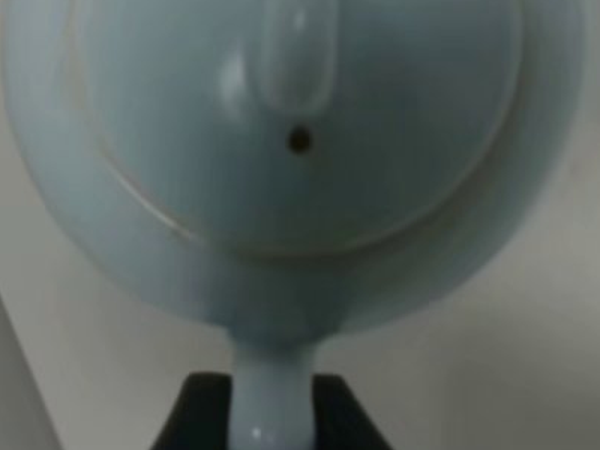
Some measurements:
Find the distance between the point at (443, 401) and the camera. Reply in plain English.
From the viewpoint of this photo, the point at (443, 401) is 235 mm away.
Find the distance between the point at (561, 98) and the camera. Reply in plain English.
From the viewpoint of this photo, the point at (561, 98) is 194 mm away.
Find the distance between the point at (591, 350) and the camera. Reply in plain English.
From the viewpoint of this photo, the point at (591, 350) is 208 mm away.
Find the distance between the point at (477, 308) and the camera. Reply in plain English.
From the viewpoint of this photo, the point at (477, 308) is 223 mm away.
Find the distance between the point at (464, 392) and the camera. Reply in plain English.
From the viewpoint of this photo, the point at (464, 392) is 230 mm away.
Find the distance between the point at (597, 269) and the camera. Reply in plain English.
From the viewpoint of this photo, the point at (597, 269) is 203 mm away.
